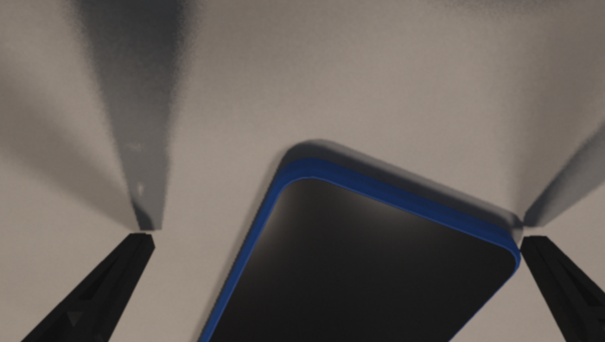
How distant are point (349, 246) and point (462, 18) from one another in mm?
65

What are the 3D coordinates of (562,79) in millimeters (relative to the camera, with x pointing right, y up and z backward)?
(61, 21, -99)

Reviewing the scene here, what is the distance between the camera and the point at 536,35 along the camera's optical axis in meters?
0.09

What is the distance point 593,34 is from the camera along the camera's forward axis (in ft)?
0.31

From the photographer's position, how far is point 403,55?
3.86 inches

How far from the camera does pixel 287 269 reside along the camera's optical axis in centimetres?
12.6

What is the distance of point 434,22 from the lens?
0.09 metres

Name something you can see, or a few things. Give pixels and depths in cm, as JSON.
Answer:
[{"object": "phone", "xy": [353, 275], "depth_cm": 12.6}]

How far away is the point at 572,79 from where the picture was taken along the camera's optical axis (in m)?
0.10

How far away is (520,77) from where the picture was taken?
0.326 ft

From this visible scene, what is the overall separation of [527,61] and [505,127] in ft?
0.06

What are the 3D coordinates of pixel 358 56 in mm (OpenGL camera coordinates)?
(13, 26, -99)

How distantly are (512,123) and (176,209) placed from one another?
0.09 metres

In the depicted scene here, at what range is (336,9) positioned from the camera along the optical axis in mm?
93
